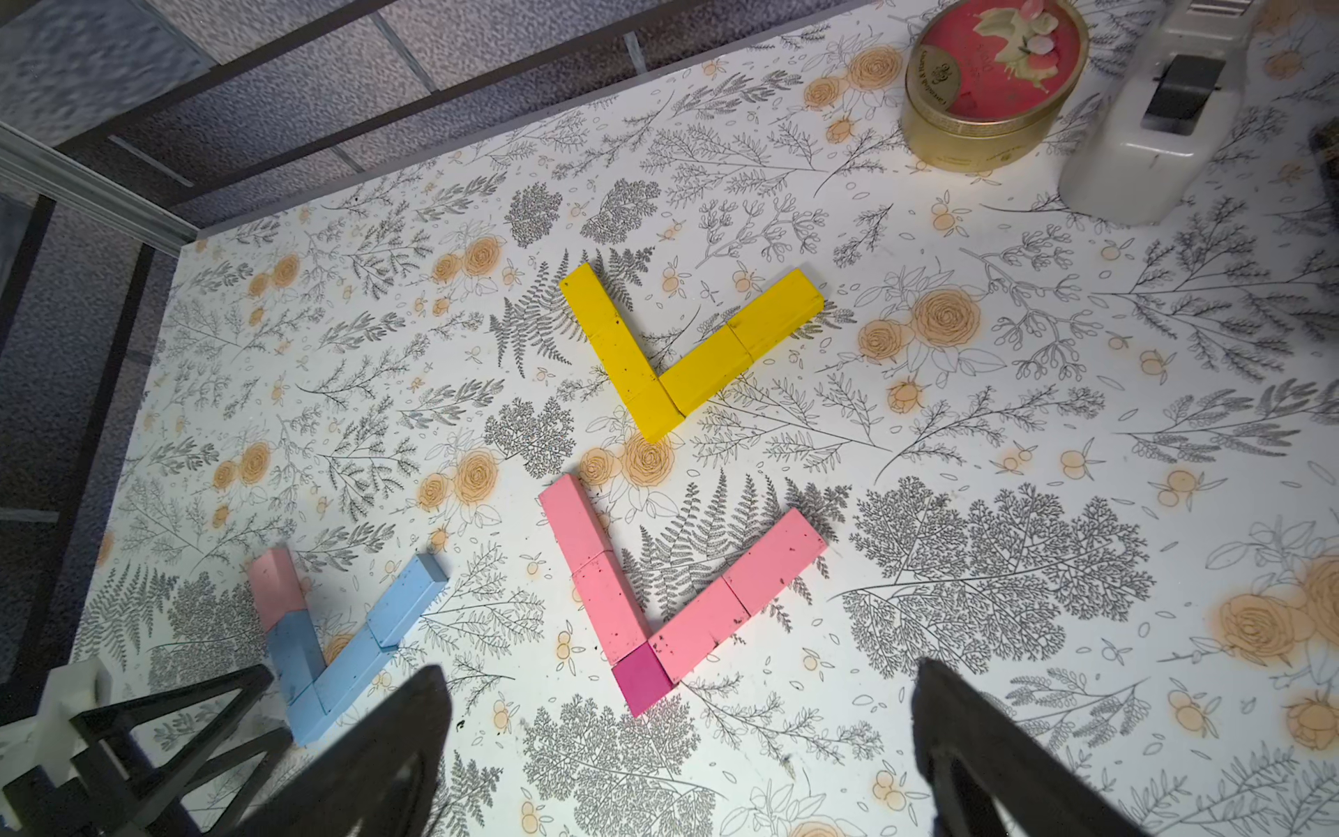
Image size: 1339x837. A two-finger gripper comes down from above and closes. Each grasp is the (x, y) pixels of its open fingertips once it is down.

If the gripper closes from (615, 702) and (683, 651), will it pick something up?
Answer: No

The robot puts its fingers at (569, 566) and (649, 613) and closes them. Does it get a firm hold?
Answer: No

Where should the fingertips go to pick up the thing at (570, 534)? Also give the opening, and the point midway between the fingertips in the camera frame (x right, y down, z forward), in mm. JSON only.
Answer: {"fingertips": [[566, 611], [649, 565]], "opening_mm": 68, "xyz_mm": [-47, 107, 323]}

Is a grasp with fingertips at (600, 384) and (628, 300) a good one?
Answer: No

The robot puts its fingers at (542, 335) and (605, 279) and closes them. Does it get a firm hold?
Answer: No

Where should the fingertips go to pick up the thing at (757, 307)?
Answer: [[588, 363], [644, 326]]

